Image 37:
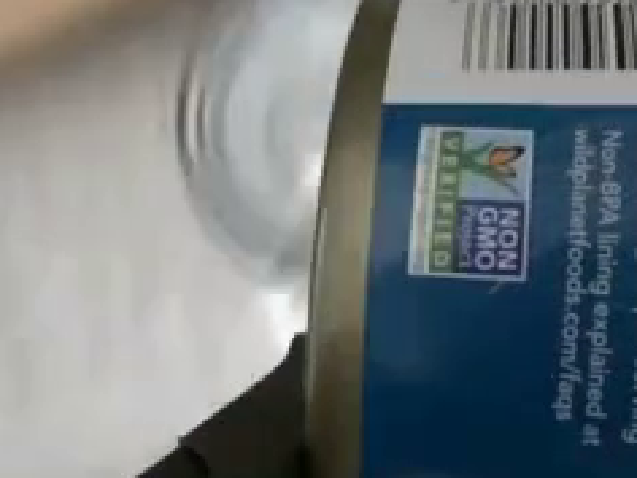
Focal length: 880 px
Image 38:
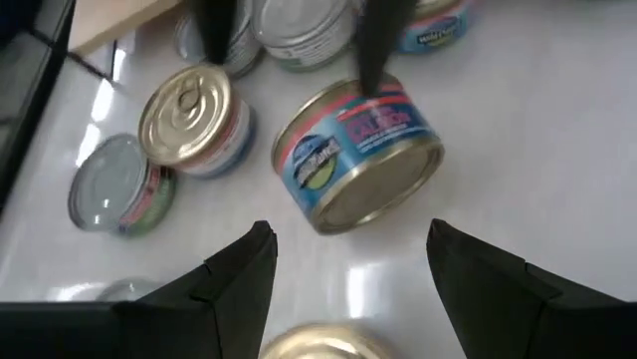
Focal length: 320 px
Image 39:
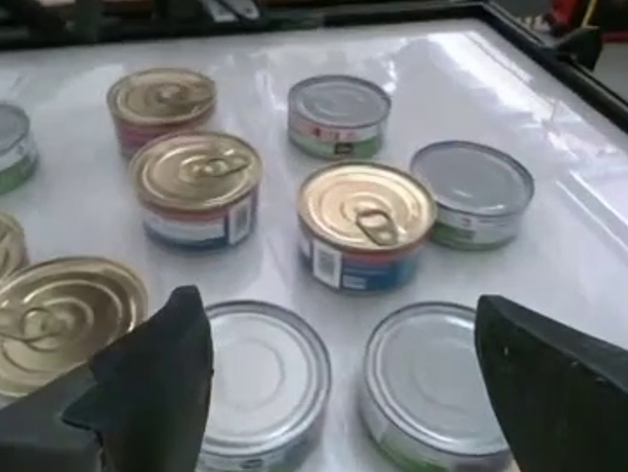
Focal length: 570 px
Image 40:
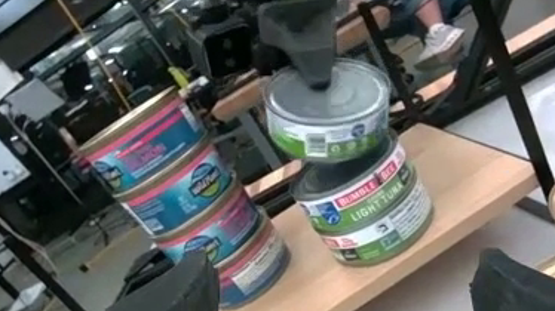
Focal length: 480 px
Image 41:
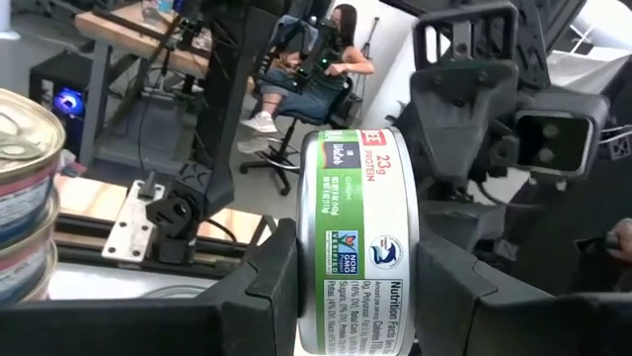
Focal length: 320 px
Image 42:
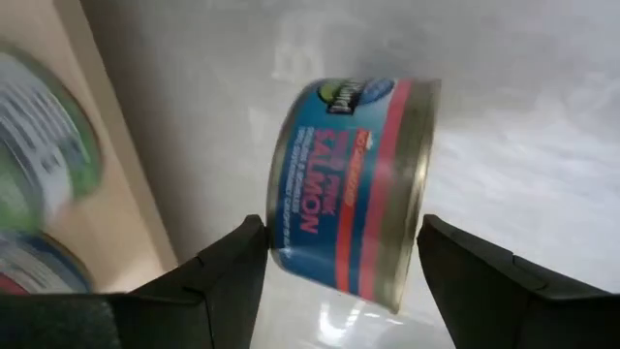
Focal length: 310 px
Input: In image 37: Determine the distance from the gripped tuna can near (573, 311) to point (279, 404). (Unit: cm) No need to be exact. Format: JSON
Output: {"value_cm": 3}
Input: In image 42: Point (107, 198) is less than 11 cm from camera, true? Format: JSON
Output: {"value": false}
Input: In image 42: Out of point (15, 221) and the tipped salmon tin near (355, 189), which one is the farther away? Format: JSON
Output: {"value": "point (15, 221)"}
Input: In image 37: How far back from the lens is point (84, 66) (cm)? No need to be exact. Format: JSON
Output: {"value_cm": 26}
